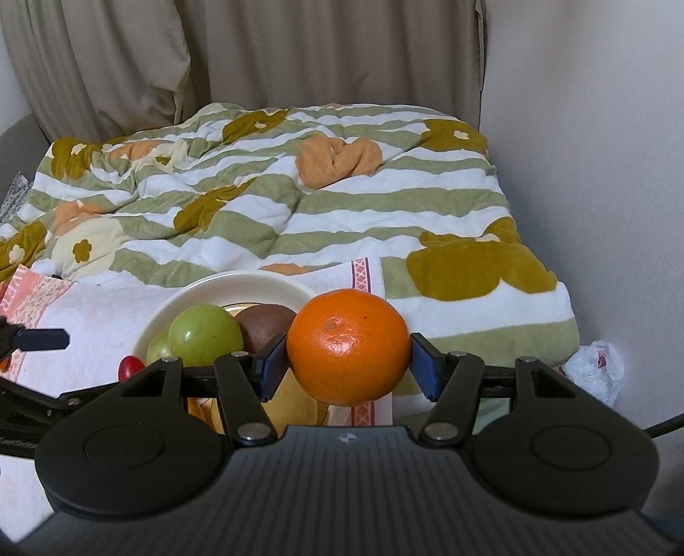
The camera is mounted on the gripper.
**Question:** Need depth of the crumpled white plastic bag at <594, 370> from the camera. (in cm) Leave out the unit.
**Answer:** 45.1

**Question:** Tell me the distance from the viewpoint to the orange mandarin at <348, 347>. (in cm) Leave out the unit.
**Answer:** 11.3

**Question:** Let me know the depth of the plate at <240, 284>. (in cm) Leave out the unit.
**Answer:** 28.4

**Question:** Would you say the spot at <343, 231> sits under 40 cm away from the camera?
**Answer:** No

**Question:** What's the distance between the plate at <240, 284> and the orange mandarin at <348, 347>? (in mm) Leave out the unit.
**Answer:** 198

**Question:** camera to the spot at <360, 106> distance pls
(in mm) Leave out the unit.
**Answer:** 1057

